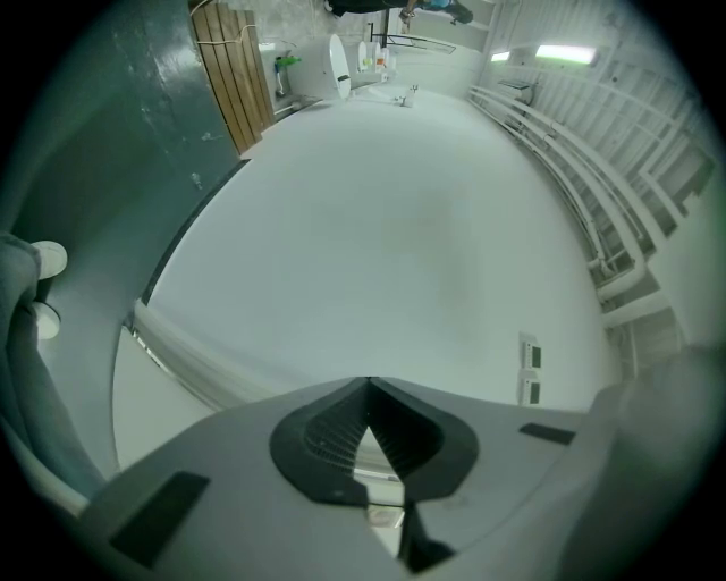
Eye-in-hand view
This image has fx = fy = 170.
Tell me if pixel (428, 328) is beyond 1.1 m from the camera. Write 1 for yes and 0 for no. 0
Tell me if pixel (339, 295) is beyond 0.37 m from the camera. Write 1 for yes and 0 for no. 1
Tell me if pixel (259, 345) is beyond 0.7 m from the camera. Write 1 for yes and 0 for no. 0
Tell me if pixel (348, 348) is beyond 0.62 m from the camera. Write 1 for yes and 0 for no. 0
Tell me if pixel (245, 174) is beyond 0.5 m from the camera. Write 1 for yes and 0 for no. 1
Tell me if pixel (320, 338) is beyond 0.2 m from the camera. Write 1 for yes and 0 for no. 1
